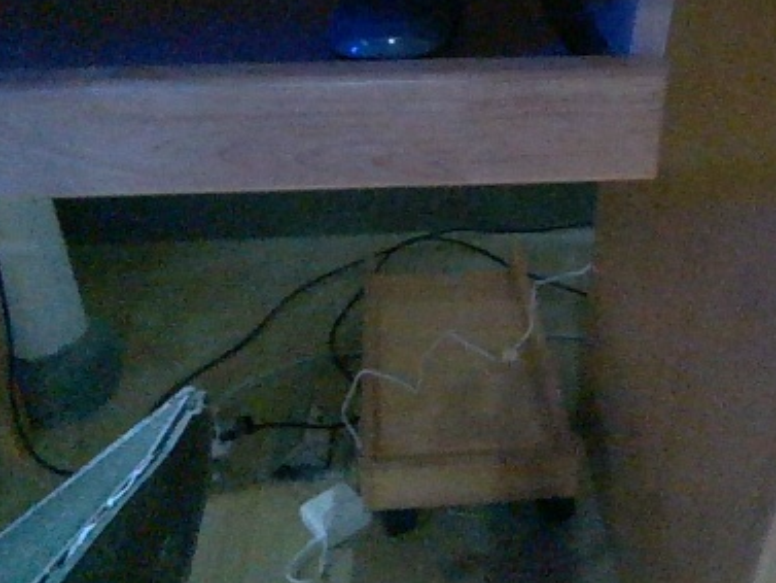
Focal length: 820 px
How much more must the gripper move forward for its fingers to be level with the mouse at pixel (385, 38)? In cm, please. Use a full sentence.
The axial distance from the jaws to the mouse at pixel (385, 38) is 23.9 cm.
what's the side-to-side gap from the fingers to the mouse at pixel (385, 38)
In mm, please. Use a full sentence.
To line the gripper up with the mouse at pixel (385, 38), it needs to move 42 mm left.
